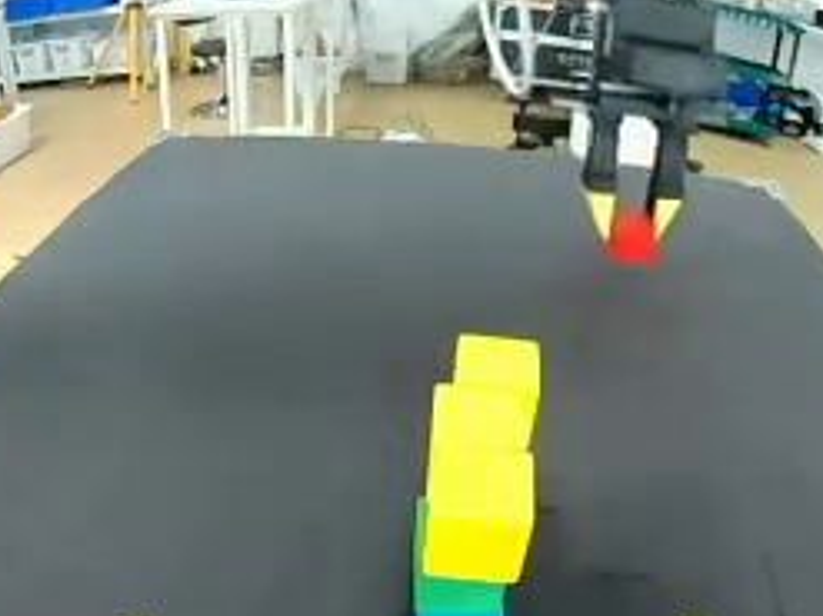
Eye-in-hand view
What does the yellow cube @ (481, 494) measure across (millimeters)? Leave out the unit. 31
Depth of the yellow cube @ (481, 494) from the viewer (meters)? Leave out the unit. 0.204
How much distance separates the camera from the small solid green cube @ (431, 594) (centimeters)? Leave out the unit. 23.2
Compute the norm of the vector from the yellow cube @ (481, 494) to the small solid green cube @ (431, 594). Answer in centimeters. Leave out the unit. 5.1
